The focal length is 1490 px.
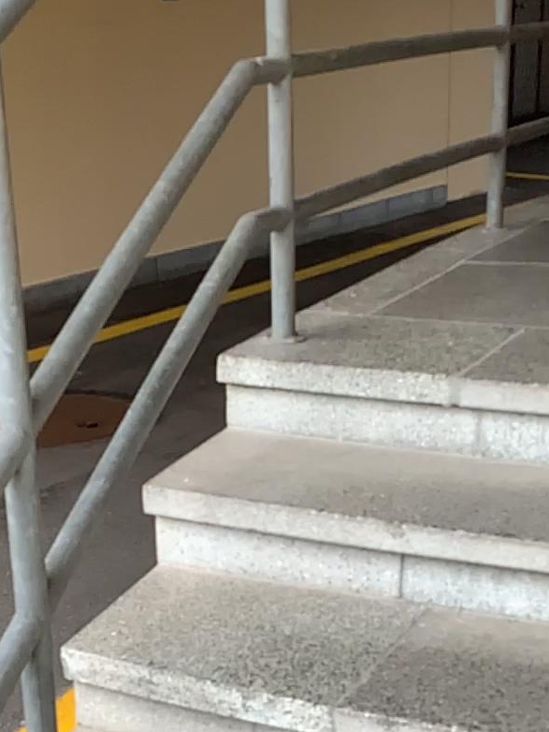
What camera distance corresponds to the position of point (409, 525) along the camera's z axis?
2219 mm

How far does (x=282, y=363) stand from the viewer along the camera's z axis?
258 cm

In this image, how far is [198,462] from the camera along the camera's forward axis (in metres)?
2.45

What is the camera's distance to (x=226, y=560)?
7.63 feet

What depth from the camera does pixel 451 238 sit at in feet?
11.3
